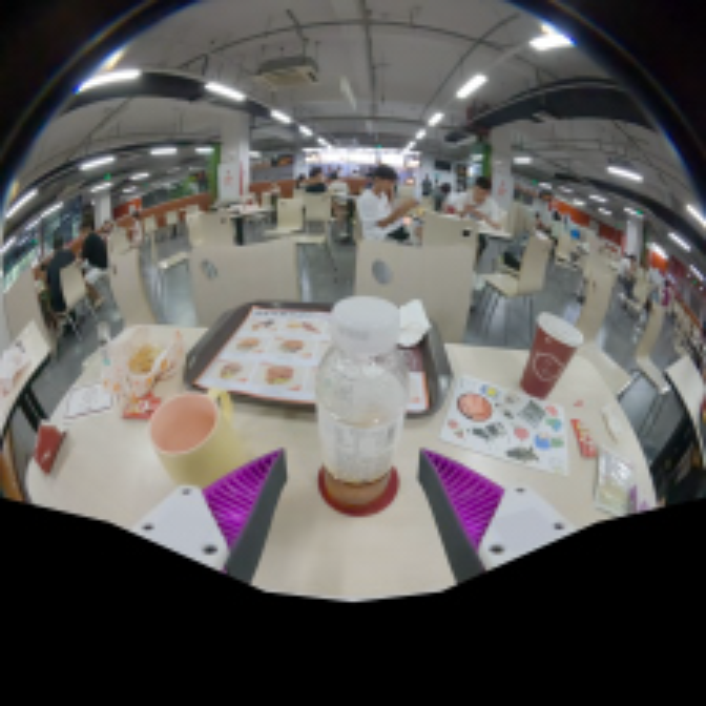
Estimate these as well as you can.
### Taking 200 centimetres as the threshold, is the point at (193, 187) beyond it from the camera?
Yes

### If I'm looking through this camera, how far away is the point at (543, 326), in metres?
0.347 metres

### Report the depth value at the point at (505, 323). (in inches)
95.2 inches

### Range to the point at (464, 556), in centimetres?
6.7 centimetres

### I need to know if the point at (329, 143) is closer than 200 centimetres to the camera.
No

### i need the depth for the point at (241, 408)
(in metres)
0.366 metres

